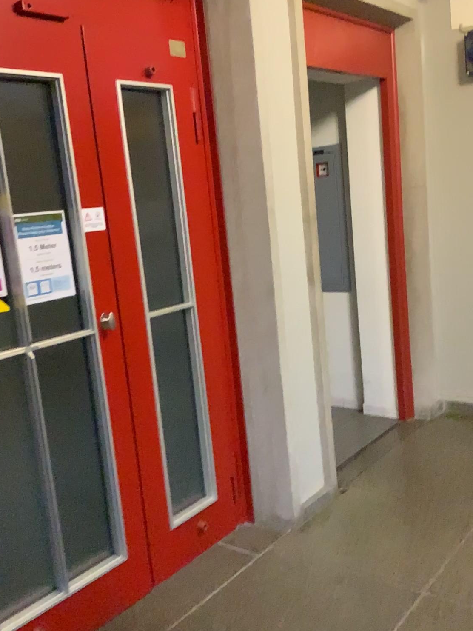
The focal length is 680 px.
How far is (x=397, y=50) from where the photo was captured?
3897 millimetres

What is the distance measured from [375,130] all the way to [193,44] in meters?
1.63

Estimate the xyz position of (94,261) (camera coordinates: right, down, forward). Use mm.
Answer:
(-508, -194, 2416)

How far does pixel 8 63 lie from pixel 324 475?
2282mm

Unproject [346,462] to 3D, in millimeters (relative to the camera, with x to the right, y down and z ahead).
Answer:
(611, 813, 3750)

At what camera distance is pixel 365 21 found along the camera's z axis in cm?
355

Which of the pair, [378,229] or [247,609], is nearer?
[247,609]

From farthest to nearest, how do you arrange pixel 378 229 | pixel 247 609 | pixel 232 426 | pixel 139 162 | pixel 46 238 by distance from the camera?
pixel 378 229 → pixel 232 426 → pixel 139 162 → pixel 247 609 → pixel 46 238

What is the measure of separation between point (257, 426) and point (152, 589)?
2.62 feet

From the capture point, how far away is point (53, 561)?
2.33 meters

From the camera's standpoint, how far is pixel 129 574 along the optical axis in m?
2.59

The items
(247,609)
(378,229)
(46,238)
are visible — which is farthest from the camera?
(378,229)

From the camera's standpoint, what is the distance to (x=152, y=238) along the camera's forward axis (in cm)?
310

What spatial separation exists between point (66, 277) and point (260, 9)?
4.54 feet

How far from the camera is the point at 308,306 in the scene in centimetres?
313

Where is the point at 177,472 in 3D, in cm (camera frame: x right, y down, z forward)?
(-25, 68, 293)

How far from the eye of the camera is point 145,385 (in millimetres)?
2539

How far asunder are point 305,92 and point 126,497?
2662mm

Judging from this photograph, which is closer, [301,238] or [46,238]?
[46,238]

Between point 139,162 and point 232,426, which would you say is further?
point 232,426

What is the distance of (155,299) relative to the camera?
10.4ft

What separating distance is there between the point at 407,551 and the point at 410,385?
1.71 m

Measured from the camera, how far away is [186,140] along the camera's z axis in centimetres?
278
